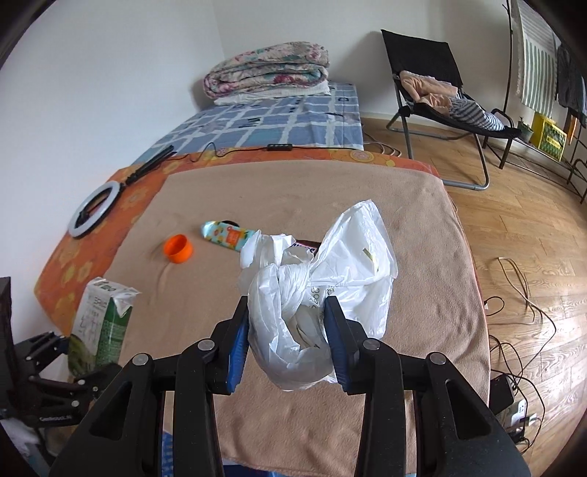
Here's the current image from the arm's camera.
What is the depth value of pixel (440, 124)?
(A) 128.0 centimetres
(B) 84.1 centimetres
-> (A)
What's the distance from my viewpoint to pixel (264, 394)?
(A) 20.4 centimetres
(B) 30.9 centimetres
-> (A)
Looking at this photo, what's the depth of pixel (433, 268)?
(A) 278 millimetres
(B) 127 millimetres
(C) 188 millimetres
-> (A)
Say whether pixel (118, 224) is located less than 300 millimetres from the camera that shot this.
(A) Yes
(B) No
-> (B)
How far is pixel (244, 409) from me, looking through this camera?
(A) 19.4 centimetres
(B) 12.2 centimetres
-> (A)
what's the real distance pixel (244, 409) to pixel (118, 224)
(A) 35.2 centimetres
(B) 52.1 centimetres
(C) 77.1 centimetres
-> (B)
